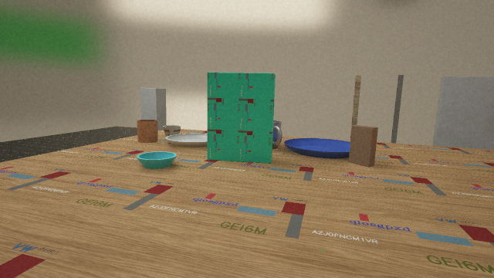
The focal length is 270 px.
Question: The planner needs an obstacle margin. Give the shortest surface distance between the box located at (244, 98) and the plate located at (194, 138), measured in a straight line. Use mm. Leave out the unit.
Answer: 80

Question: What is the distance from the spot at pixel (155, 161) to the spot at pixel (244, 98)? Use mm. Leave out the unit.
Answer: 208

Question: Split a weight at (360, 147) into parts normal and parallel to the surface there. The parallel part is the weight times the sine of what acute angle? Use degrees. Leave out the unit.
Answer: 90

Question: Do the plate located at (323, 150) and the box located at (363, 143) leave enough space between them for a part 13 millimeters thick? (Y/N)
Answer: N

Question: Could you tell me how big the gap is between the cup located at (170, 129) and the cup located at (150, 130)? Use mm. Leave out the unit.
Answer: 31

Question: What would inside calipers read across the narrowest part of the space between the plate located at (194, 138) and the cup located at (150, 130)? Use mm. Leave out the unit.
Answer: 34

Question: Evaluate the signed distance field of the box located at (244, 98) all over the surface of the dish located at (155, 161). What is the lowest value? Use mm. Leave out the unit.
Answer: 68

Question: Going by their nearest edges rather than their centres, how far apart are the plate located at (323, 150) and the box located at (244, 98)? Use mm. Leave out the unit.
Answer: 68

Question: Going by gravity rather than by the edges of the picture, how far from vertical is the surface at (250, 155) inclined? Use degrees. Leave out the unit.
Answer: 0

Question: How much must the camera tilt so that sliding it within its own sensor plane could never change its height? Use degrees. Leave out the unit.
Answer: 81

